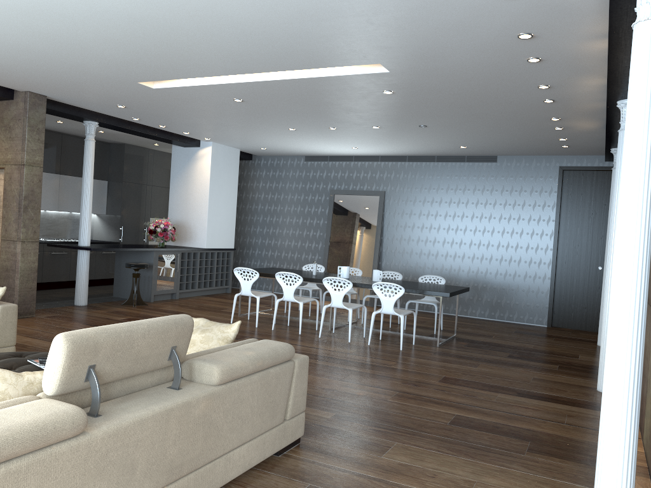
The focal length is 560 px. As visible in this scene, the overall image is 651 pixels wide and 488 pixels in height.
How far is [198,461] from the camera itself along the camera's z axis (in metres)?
2.75

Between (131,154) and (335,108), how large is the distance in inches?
253

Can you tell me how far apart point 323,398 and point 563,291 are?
21.5ft

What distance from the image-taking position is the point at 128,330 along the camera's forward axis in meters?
2.51

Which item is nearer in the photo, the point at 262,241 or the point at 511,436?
the point at 511,436

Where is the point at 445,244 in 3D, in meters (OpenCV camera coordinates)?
(2.27, 0.01, 10.67)

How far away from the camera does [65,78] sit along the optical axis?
6.56 meters

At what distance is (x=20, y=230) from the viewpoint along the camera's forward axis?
741 centimetres

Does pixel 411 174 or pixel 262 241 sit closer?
pixel 411 174

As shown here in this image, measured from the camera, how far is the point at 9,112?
297 inches

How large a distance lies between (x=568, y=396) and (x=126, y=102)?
256 inches

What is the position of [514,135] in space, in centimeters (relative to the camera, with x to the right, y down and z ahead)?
(277, -159, 826)

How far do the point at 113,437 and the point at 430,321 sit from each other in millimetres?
7867

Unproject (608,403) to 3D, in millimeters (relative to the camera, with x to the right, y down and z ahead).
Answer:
(1480, 838, 2953)

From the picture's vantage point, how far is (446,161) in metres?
10.7

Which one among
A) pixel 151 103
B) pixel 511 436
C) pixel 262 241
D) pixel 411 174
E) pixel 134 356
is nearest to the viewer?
pixel 134 356

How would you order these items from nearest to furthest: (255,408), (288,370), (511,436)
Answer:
(255,408) < (288,370) < (511,436)

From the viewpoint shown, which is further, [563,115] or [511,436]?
[563,115]

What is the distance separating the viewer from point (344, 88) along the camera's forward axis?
6167 mm

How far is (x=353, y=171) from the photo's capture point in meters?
11.5

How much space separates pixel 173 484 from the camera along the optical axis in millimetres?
2599

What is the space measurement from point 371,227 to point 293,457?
7997 mm

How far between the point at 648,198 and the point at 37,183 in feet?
23.8
